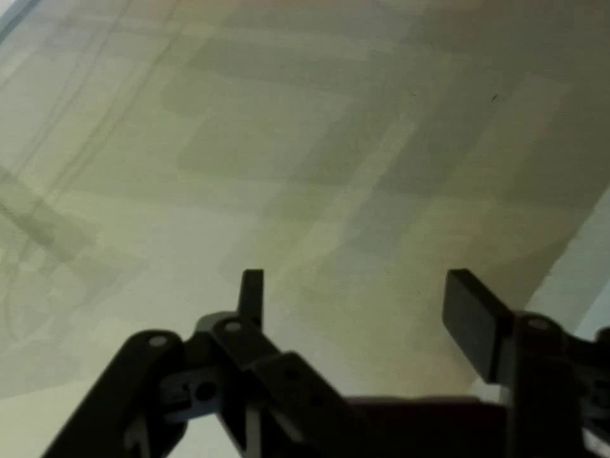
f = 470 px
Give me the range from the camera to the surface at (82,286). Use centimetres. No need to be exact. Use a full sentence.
The camera sees the surface at (82,286) at a depth of 52 centimetres.
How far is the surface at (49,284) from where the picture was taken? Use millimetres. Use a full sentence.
Measured from the camera, the surface at (49,284) is 513 millimetres away.
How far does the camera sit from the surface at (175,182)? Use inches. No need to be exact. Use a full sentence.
The surface at (175,182) lies at roughly 22 inches from the camera.
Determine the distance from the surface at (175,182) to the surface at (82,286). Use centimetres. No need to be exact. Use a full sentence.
The 3D distance between the surface at (175,182) and the surface at (82,286) comes to 16 centimetres.
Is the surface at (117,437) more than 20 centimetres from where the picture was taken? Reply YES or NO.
NO.
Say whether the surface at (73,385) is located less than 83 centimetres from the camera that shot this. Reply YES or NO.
YES.
